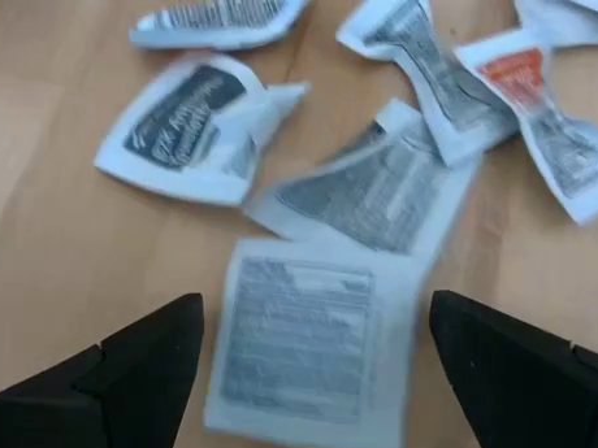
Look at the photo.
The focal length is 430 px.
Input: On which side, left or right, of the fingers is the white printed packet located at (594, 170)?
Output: right
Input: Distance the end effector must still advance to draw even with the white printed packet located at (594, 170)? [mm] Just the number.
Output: 20
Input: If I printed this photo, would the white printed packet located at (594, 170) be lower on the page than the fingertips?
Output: no
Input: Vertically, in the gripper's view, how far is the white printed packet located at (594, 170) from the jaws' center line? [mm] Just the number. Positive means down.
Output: -31
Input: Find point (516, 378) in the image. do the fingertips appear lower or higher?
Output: higher
